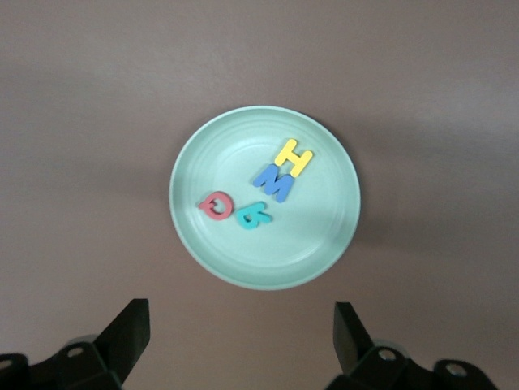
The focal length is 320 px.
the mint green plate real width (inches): 7.8
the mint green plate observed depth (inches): 14.3
